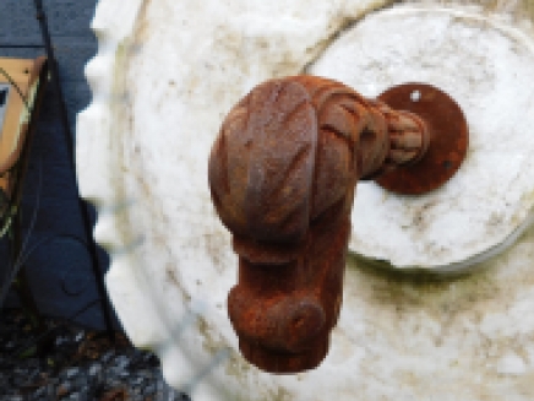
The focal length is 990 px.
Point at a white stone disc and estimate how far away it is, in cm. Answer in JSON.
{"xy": [492, 124], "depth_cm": 83.2}
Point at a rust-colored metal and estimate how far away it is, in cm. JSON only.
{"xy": [299, 206], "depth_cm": 63.6}
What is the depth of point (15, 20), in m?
1.386
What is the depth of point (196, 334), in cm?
101.9
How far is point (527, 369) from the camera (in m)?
0.868
